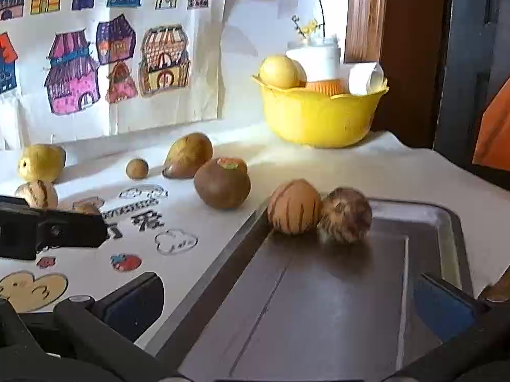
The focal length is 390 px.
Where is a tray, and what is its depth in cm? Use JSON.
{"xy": [282, 308], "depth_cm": 27.7}
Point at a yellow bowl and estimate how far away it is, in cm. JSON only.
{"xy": [299, 114], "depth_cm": 54.2}
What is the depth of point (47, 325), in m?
0.073
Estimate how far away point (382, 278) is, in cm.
30.6
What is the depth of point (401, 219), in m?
0.391
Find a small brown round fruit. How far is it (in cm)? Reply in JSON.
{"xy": [294, 210], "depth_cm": 35.3}
